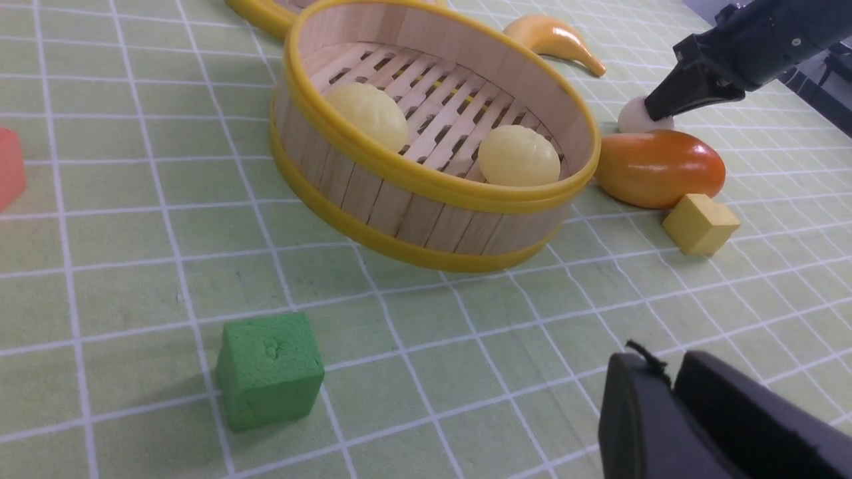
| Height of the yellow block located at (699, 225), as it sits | 37 millimeters |
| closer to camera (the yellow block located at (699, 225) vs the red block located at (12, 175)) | the red block |
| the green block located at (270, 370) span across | 45 millimeters |
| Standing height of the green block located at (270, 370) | 33 millimeters |
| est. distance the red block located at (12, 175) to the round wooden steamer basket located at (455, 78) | 309 millimeters |
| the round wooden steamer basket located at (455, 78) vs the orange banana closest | the round wooden steamer basket |
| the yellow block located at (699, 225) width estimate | 48 millimeters |
